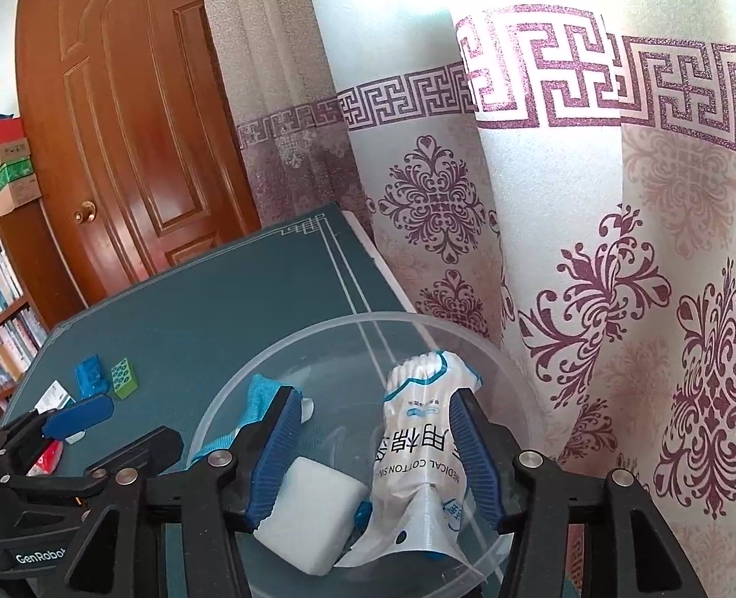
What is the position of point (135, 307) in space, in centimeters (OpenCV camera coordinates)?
(-42.3, 1.3, 49.6)

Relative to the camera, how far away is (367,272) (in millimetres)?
397

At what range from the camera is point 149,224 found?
2.803ft

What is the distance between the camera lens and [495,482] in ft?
0.214

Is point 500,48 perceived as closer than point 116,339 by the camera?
Yes

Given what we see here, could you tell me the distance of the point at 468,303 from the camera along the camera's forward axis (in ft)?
1.295

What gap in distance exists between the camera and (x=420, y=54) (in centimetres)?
25.4

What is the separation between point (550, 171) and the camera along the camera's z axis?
0.105 m

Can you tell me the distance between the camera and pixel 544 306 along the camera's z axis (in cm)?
13.3

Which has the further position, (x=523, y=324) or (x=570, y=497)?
(x=523, y=324)

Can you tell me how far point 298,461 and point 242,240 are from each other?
1.711 ft

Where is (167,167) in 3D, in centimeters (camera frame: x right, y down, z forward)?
(-59.4, -39.1, 80.1)

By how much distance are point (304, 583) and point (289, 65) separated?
662 millimetres

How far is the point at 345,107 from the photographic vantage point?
0.326 metres

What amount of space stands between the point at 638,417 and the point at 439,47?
35.7 centimetres

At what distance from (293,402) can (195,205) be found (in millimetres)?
970

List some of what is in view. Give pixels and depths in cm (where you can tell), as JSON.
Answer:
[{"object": "clear plastic bowl", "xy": [486, 362]}, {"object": "white box", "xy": [313, 513], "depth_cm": 14.5}, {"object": "patterned curtain", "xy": [616, 265]}]

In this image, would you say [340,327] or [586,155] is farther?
[340,327]
